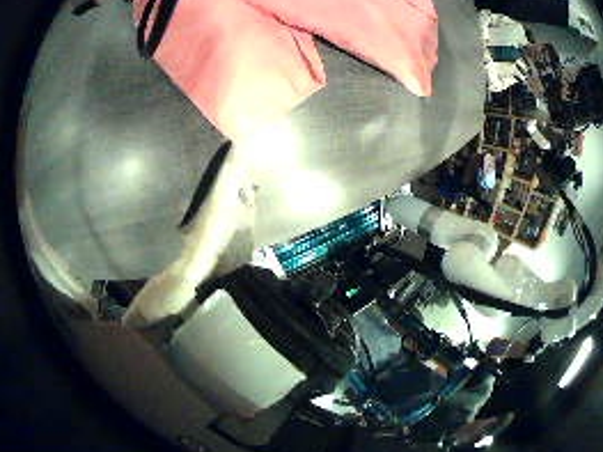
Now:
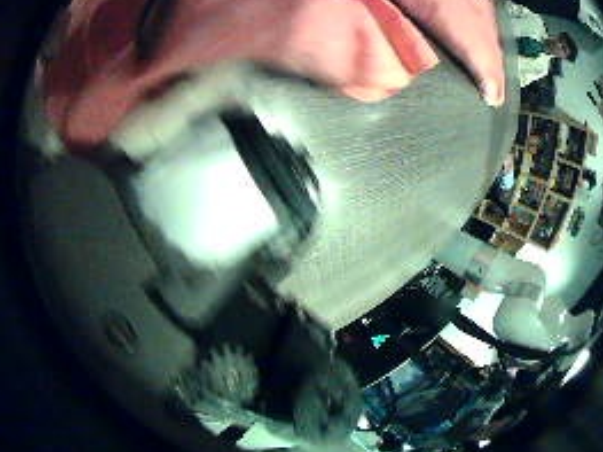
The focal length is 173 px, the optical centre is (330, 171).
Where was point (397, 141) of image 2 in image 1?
[330, 105]
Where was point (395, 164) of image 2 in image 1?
[330, 115]
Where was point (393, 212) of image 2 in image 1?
[332, 140]
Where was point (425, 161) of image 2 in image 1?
[350, 118]
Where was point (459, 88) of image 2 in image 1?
[376, 83]
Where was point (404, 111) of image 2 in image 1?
[333, 93]
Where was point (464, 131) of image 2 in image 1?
[384, 108]
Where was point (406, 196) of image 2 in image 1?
[339, 133]
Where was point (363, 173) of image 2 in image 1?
[313, 116]
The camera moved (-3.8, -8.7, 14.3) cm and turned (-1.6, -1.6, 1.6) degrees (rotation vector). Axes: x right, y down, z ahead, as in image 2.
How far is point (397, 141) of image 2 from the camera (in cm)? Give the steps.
Same point in image 1: (330, 105)
Lens distortion: small
Without the rotation = (330, 105) rotated by (1.6, 1.6, -1.6) degrees = (333, 99)
Disparity in x = 333 - 397 = -64 px
Pixels from centre = 333 - 330 = 3 px
Depth = (focal length * move right - pixels from centre * move ahead) / disparity = (173 * (-3.8) - 3 * 14.3) / (-64) = (-657.4 - 42.9) / (-64) = -700.3 / (-64) = 10.9 cm
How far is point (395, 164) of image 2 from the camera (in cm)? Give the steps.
Same point in image 1: (330, 115)
Lens distortion: small
Without the rotation = (330, 115) rotated by (1.6, 1.6, -1.6) degrees = (333, 110)
Disparity in x = 333 - 395 = -62 px
Pixels from centre = 333 - 330 = 3 px
Depth = (focal length * move right - pixels from centre * move ahead) / disparity = (173 * (-3.8) - 3 * 14.3) / (-62) = (-657.4 - 42.9) / (-62) = -700.3 / (-62) = 11.3 cm
